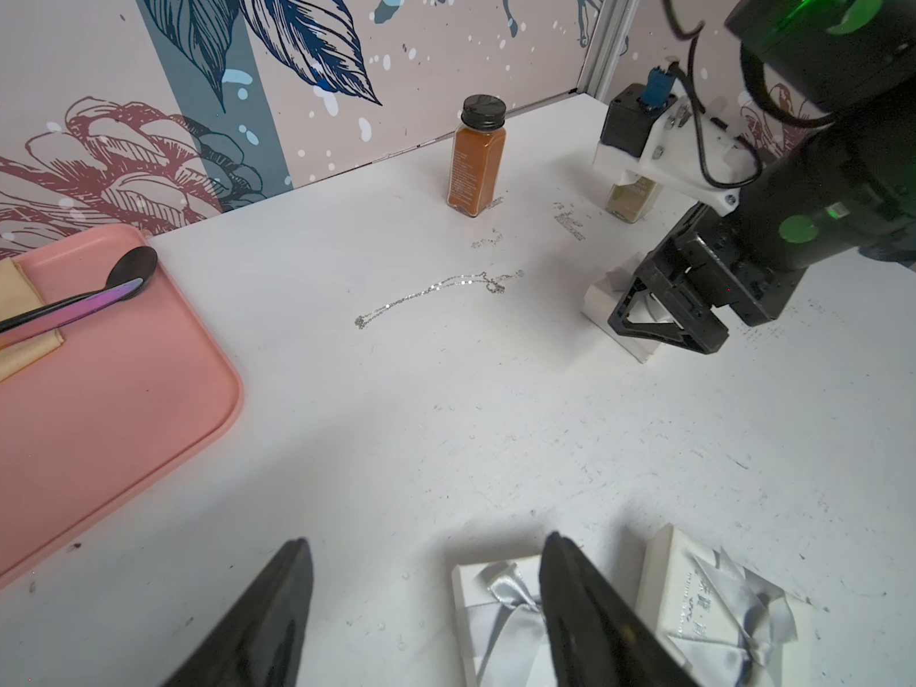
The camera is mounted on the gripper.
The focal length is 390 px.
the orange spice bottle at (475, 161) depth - 39 cm
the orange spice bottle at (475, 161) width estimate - 5 cm
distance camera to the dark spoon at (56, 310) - 32 cm
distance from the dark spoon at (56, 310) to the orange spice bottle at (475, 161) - 39 cm
